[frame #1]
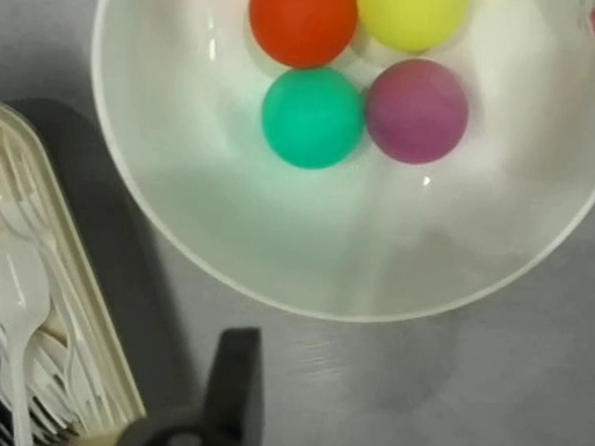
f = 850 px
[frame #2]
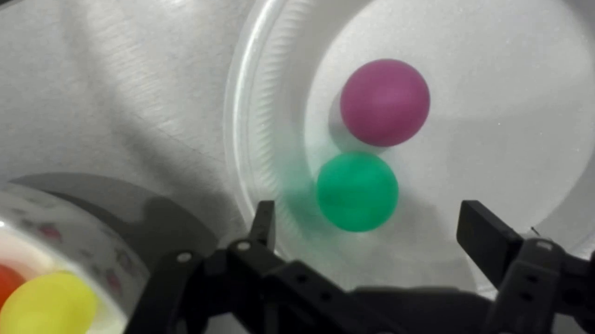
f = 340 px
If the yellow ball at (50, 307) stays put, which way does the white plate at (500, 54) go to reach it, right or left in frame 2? Left.
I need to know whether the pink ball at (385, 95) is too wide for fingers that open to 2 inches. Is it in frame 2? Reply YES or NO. NO.
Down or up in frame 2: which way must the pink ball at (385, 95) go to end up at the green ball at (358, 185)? Down.
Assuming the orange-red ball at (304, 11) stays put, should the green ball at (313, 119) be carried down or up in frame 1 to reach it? Up.
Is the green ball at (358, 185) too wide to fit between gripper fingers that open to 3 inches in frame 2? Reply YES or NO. NO.
